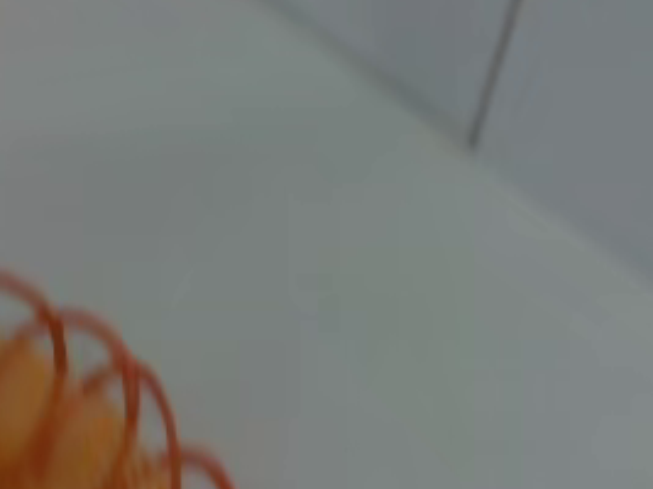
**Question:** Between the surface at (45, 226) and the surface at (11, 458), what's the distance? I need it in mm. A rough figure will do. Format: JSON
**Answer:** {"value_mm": 133}

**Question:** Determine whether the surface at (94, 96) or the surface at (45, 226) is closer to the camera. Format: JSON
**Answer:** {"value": "surface at (45, 226)"}

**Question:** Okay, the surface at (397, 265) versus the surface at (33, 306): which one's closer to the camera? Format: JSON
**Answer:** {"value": "surface at (33, 306)"}

